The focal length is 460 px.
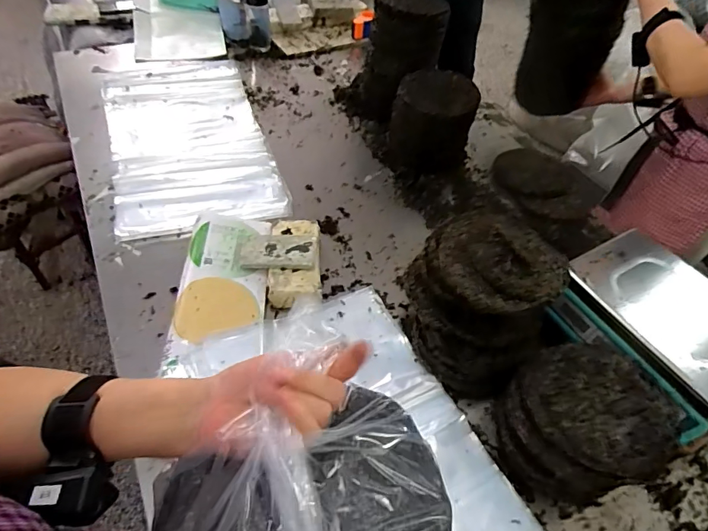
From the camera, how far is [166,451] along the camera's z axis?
33.8 cm

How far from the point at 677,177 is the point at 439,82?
0.610 meters

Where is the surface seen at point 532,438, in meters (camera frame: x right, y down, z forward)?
(0.264, 0.257, 0.680)

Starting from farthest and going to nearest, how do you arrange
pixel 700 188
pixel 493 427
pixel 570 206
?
pixel 570 206, pixel 700 188, pixel 493 427

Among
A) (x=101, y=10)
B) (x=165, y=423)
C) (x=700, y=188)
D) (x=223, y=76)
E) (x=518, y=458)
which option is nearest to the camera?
(x=165, y=423)

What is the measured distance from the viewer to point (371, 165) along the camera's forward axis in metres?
1.261

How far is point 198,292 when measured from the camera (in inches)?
34.28

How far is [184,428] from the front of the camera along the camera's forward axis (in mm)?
335

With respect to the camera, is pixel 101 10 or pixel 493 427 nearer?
pixel 493 427

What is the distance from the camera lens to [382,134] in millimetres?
1312

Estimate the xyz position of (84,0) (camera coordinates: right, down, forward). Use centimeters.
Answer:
(-100.5, -98.9, 170.9)

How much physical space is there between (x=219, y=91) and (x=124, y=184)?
47.5cm

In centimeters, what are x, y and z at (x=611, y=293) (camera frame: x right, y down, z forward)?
(47.1, 5.2, 84.0)

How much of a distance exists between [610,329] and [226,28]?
1.618m

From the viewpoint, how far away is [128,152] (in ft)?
3.973

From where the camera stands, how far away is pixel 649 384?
682 millimetres

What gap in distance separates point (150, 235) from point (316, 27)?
1190 millimetres

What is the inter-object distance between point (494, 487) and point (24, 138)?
5.331 ft

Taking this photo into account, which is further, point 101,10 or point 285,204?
point 101,10

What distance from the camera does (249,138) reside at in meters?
1.279

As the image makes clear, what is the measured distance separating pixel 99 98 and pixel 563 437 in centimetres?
143.6

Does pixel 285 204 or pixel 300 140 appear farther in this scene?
pixel 300 140

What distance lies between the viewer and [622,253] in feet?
2.950
